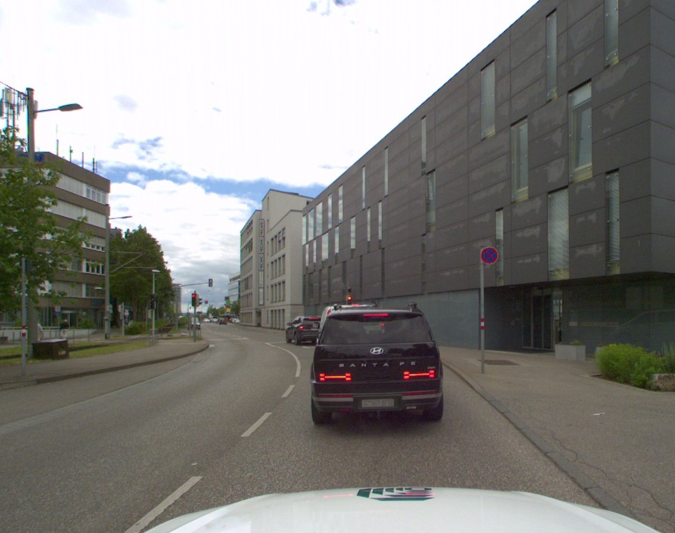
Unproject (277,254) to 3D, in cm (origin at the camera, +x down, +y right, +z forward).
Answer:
(-145, -770, 6439)

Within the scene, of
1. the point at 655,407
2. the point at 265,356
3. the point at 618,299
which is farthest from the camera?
the point at 265,356

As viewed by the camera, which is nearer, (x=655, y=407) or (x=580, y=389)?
(x=655, y=407)

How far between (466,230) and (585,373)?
11.1m

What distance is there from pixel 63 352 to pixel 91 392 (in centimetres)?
807

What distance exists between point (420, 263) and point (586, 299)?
931cm

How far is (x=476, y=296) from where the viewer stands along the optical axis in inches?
793

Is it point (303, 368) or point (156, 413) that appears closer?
point (156, 413)

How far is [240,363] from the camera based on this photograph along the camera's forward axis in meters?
16.7

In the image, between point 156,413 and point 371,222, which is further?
point 371,222

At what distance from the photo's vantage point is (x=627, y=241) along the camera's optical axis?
42.1ft

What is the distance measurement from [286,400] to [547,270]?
37.7 ft

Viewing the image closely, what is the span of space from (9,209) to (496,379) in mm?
13405

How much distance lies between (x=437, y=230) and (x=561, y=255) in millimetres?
8567

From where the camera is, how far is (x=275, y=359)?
17.7 m

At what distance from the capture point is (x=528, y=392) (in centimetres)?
800

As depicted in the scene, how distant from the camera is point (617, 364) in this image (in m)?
9.33

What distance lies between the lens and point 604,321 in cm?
1675

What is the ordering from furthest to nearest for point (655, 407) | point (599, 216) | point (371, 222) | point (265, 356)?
point (371, 222), point (265, 356), point (599, 216), point (655, 407)

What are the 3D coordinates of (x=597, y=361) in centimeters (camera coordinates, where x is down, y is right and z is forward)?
(219, 617, 1000)

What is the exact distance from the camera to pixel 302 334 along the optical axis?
83.2 feet

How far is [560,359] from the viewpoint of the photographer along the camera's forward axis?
576 inches

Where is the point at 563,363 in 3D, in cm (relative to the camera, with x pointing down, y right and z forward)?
(286, 683, 1283)
